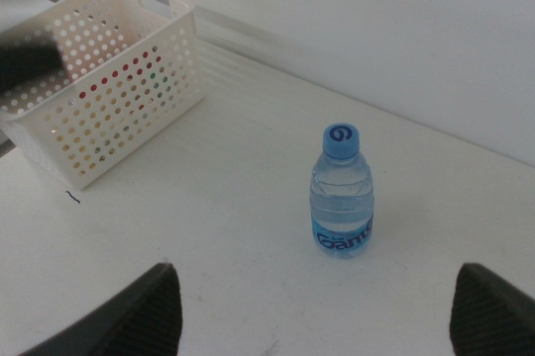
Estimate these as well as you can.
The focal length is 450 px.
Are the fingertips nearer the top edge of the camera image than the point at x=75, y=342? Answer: Yes.
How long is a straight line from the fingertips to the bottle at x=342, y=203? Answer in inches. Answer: Around 11.7 in to the bottle at x=342, y=203.
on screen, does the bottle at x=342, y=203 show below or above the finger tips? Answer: The bottle at x=342, y=203 appears above the finger tips in the photo.
